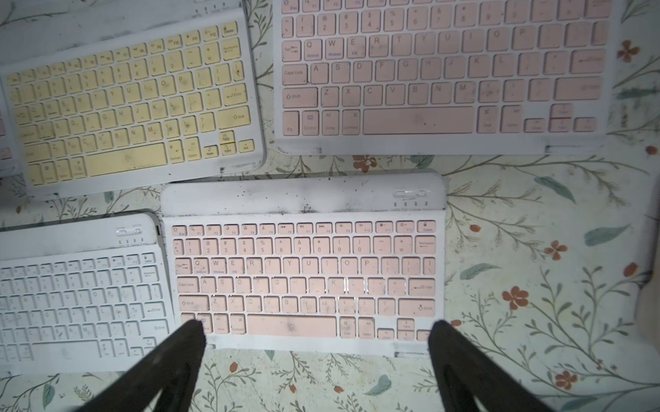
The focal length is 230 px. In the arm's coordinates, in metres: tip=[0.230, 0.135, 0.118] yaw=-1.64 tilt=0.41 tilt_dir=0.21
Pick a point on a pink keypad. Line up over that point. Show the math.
Pink keypad: pixel (304, 274)
Spot straight below the gripper: (336, 255)
Gap right in the image ≈ -0.029 m
Gap up in the image ≈ -0.018 m
Image right, in the arm's axes = (cos(yaw), sin(yaw)) = (cos(-1.64), sin(-1.64)) = (-0.069, -0.998)
Image up, in the arm's axes = (-sin(yaw), cos(yaw)) = (0.998, -0.069)
Move = gap right × image right + gap up × image up = -0.029 × (-0.069, -0.998) + (-0.018) × (0.998, -0.069) = (-0.016, 0.030) m
New position = tip + move = (0.230, 0.135) + (-0.016, 0.030) = (0.214, 0.165) m
Distance to move = √((-0.016)² + 0.030²) = 0.034 m
Lined up before moving (within 0.02 m)? 0.034 ≥ 0.02, so no
